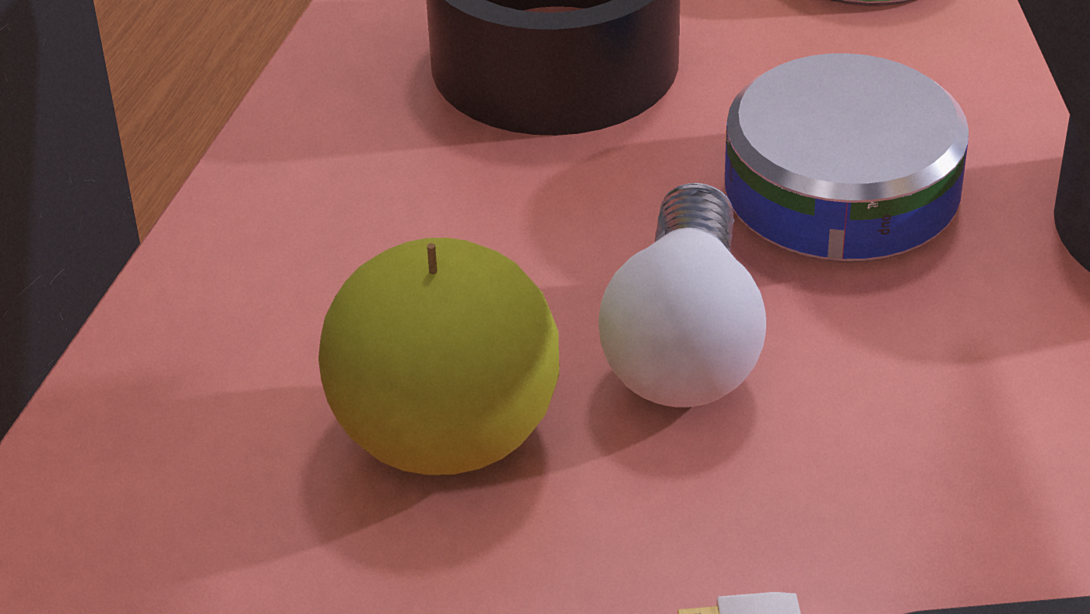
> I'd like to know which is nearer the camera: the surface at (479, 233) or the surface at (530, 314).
The surface at (530, 314).
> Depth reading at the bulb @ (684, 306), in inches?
26.6 inches.
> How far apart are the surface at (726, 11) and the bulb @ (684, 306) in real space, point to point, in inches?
9.5 inches.
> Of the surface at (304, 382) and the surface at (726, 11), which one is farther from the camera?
The surface at (726, 11).
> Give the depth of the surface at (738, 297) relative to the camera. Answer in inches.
26.9 inches.
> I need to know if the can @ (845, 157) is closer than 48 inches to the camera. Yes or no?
Yes.
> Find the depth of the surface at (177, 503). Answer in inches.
27.0 inches.
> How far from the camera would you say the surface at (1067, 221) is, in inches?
30.0 inches.
